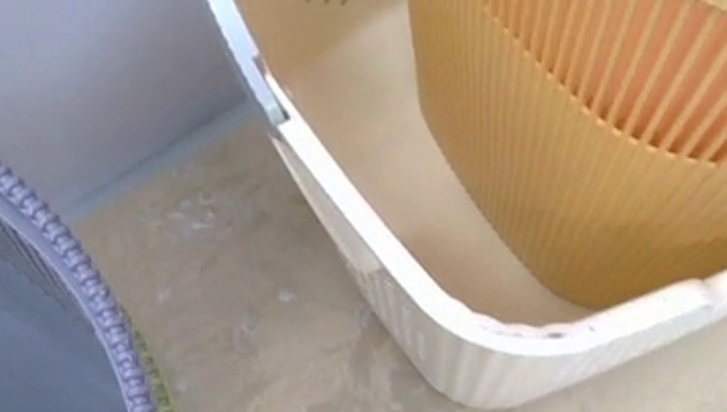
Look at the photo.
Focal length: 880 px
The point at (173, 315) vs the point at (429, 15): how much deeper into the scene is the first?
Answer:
0.109 meters.
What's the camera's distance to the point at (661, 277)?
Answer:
0.377 meters.
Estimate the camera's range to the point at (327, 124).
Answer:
0.525 meters.
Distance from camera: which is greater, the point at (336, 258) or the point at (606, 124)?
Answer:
The point at (336, 258).
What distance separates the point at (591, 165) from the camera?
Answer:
0.317 meters.
